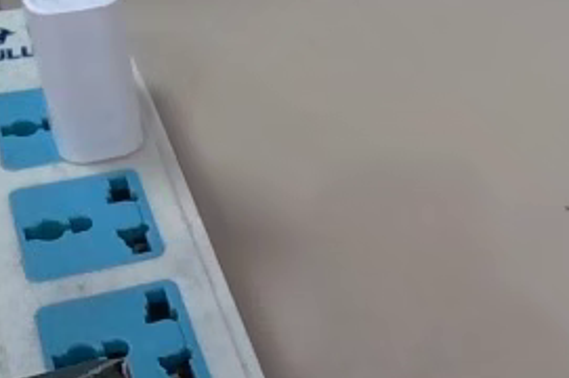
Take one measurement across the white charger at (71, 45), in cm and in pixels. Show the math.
Real size ≈ 2.3 cm
Opposite edges: (35, 55), (125, 32)
Size in pixels = sqrt((125 - 35)^2 + (55 - 32)^2) = 93 px
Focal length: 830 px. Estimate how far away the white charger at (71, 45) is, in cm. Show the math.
Depth = focal length * real size / size in pixels = 830 * 2.3 / 93 = 20.5 cm
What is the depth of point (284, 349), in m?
0.24
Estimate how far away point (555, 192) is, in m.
0.29
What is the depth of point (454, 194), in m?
0.29
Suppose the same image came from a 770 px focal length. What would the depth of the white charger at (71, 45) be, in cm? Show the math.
Depth = focal length * real size / size in pixels = 770 * 2.3 / 93 = 19.0 cm
